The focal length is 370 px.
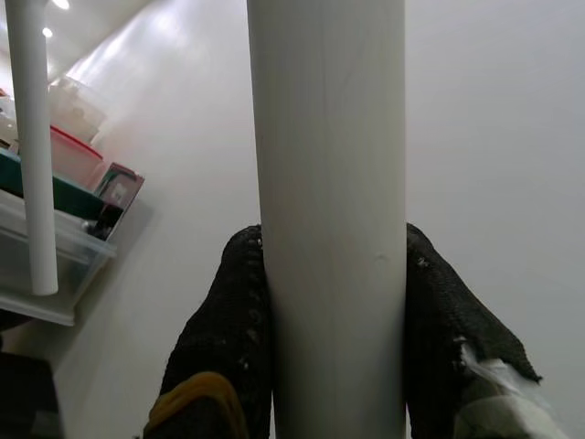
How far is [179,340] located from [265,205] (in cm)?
2.8

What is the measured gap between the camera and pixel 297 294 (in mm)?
67

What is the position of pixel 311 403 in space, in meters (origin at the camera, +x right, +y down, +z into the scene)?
(0.003, 0.035, 0.069)

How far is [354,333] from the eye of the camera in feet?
0.213

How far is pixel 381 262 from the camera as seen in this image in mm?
65

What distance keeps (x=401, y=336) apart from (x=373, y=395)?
0.040 feet

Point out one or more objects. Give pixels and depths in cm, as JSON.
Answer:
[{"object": "white leg", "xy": [329, 183], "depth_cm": 6.1}]

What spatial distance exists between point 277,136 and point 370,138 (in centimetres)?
1.6

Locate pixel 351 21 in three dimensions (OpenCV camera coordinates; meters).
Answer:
(0.009, -0.031, 0.059)

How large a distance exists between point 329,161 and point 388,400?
4.6 cm

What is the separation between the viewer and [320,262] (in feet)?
0.208

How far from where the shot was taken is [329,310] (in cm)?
6.4

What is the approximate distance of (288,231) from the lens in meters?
0.066

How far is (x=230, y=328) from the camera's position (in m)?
0.061

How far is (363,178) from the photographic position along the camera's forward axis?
62mm
